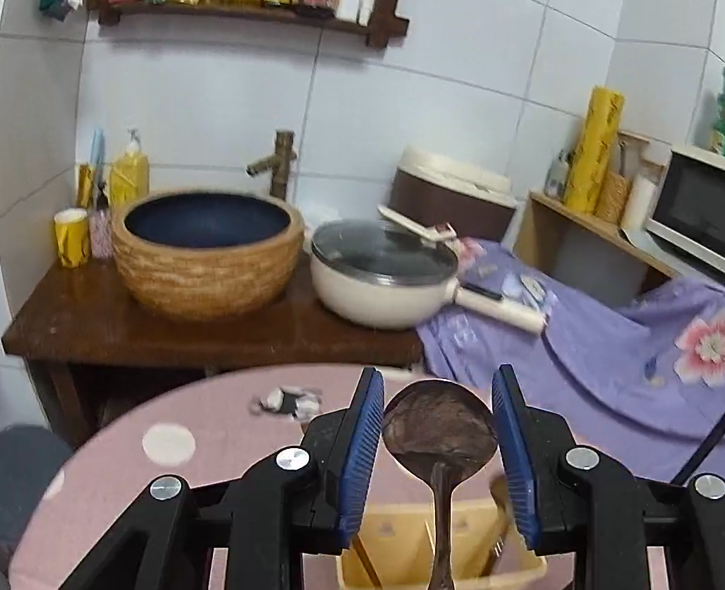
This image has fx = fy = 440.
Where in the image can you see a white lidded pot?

(381, 279)

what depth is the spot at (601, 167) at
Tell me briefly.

Close to 101.6cm.

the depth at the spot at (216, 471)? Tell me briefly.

About 46.4cm.

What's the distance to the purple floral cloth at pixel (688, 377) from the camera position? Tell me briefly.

Estimated at 63.2cm.

